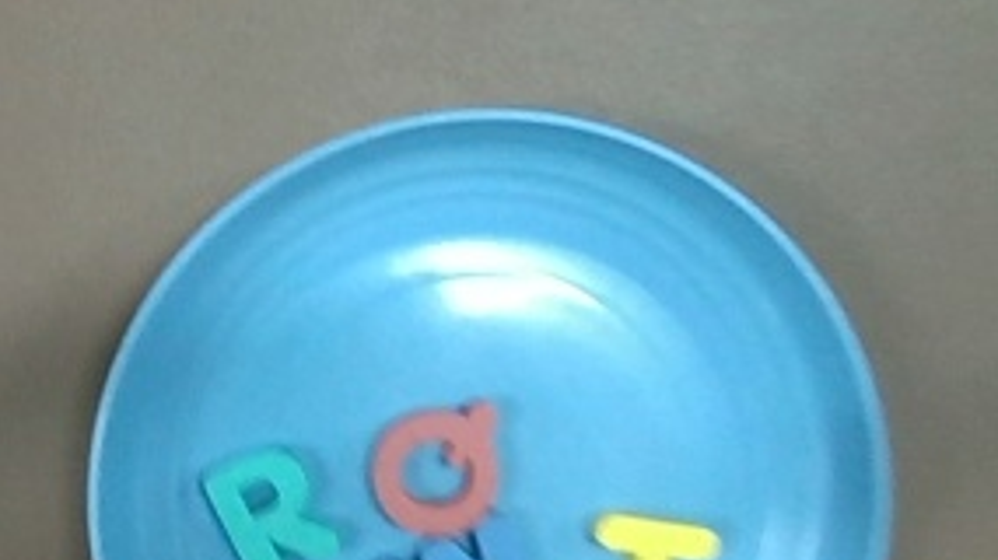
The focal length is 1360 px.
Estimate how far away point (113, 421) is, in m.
0.334
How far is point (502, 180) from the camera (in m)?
0.336
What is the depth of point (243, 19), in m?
0.345
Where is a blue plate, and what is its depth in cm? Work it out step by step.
Location: (488, 467)
Edges: (92, 498), (887, 498)
Size in the image = 887 - 92 = 795 px
Actual size ≈ 19.6 cm
Depth = focal length × actual size / size in the image = 1360 × 19.6 / 795 = 33.5 cm
